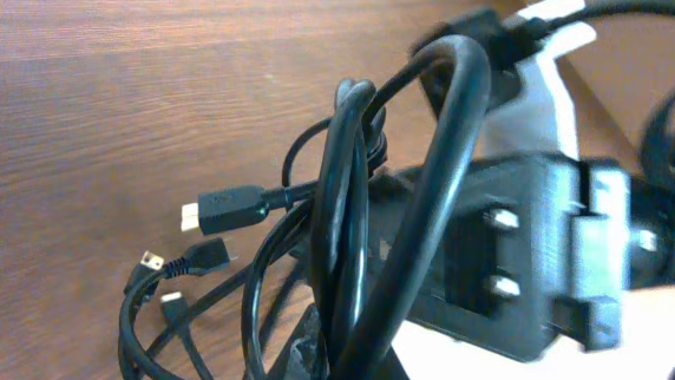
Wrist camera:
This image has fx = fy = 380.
Q1. Which sits in front relative to the camera, the spot at pixel (6, 139) or the spot at pixel (111, 14)?
[A] the spot at pixel (111, 14) [B] the spot at pixel (6, 139)
A1. [B]

Q2. Does the spot at pixel (15, 87) or the spot at pixel (568, 78) sit farther from the camera?
[A] the spot at pixel (15, 87) [B] the spot at pixel (568, 78)
A2. [B]

Q3. what depth is the spot at pixel (96, 261) at
[A] 6.6 cm [B] 13.1 cm [C] 26.0 cm
A3. [C]

Q4. Say whether the spot at pixel (590, 300) sits closer to the lens than the spot at pixel (105, 131) does.
[A] No [B] Yes
A4. [B]

Q5. How much is the distance from the spot at pixel (6, 139) to the spot at pixel (590, 300)?
[A] 62.4 cm [B] 34.9 cm [C] 19.5 cm [D] 111.7 cm
A5. [B]

Q6. Can you estimate how far the spot at pixel (96, 261) is from the spot at pixel (568, 78)?
[A] 84.5 cm [B] 455.5 cm [C] 148.1 cm [D] 259.8 cm
A6. [A]

